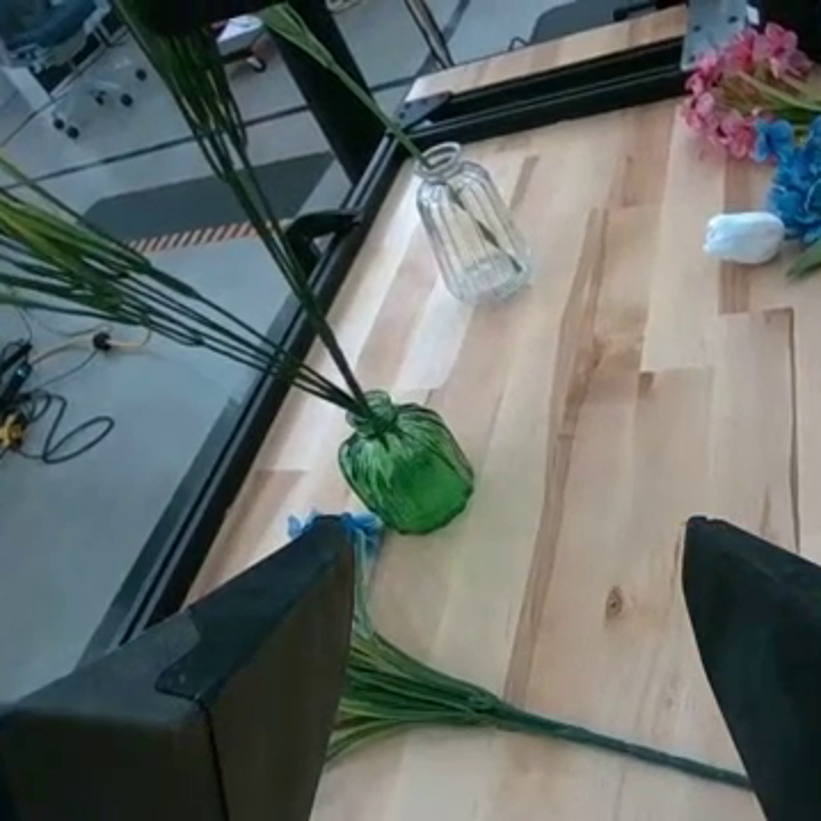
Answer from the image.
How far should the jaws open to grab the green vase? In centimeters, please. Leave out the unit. 8.4
